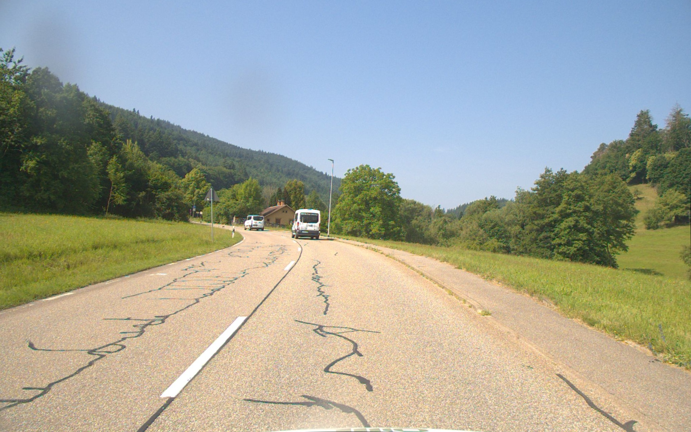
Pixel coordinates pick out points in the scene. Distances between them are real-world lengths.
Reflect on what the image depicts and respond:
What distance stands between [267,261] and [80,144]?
52.9 m

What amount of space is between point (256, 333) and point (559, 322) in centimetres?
461

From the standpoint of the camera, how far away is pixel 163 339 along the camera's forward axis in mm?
7217

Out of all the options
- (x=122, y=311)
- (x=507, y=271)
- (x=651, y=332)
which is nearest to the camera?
(x=651, y=332)

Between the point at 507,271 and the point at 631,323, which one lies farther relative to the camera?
the point at 507,271

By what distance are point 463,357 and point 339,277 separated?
29.0 feet

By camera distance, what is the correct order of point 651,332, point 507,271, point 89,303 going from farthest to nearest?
point 507,271 → point 89,303 → point 651,332

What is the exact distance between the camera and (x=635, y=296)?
11.1 metres

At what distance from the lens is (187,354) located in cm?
642

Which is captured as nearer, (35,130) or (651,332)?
(651,332)

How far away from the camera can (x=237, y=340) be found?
7184 millimetres

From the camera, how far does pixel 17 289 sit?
34.8 feet

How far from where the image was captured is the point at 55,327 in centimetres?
784

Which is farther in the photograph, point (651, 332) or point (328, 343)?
point (651, 332)

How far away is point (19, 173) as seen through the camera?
6027cm

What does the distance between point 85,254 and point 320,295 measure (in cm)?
826

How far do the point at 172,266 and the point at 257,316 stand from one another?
30.1ft

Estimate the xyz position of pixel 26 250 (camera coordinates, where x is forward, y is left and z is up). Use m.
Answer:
(13.95, 7.79, -0.86)

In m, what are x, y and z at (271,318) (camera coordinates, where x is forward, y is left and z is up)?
(8.72, 1.20, -1.52)

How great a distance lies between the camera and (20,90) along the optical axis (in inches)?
2375

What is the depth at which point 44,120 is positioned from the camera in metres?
62.3

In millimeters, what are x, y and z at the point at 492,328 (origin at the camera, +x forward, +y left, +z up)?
(8221, -1995, -1571)

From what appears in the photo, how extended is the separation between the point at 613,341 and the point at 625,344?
0.17 m
